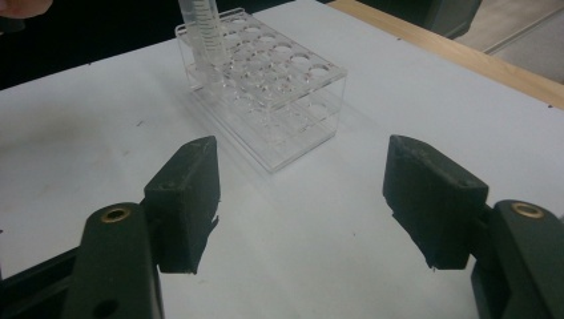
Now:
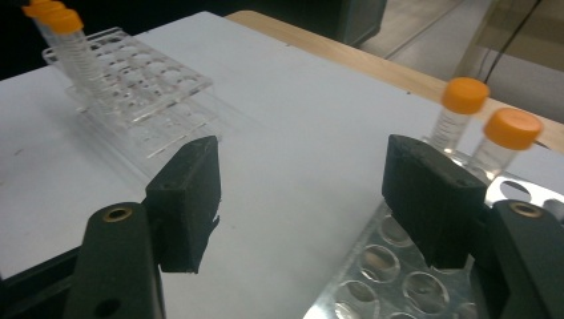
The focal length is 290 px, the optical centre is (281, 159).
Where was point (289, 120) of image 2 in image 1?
[407, 123]
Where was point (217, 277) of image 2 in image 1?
[339, 288]
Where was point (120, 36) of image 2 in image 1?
[243, 17]
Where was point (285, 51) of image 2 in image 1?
[396, 45]
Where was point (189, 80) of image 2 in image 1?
[320, 69]
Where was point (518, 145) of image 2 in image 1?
out of view
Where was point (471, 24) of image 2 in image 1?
out of view
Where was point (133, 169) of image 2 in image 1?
[246, 155]
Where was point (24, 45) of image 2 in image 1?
[140, 21]
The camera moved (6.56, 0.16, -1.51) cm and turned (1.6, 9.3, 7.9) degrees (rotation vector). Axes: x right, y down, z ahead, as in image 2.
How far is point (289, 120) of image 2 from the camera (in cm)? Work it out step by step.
In image 1: (407, 123)
Lens distortion: small
Without the rotation = (407, 123) rotated by (-1.6, -9.3, -7.9) degrees = (349, 120)
Disparity in x = 349 - 289 = 60 px
Pixels from centre = 349 - 281 = 68 px
Depth = (focal length * move right - pixels from centre * move ahead) / disparity = (290 * 6.56 - 68 * (-1.51)) / 60 = (1902.4 - (-102.68)) / 60 = 2005.08 / 60 = 33.4 cm
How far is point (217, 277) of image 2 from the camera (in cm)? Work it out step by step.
In image 1: (339, 288)
Lens distortion: small
Without the rotation = (339, 288) rotated by (-1.6, -9.3, -7.9) degrees = (309, 289)
Disparity in x = 309 - 217 = 92 px
Pixels from centre = 309 - 281 = 28 px
Depth = (focal length * move right - pixels from centre * move ahead) / disparity = (290 * 6.56 - 28 * (-1.51)) / 92 = (1902.4 - (-42.28)) / 92 = 1944.68 / 92 = 21.1 cm
